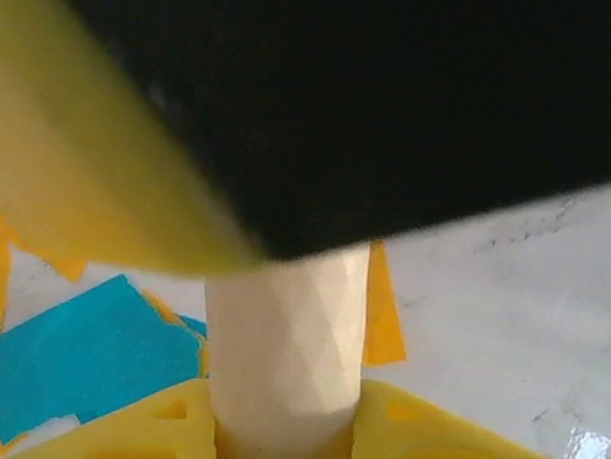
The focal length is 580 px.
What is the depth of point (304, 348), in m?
0.07
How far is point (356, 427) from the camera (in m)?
0.08
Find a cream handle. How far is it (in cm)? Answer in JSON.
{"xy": [289, 342], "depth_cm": 7.2}
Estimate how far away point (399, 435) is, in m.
0.08
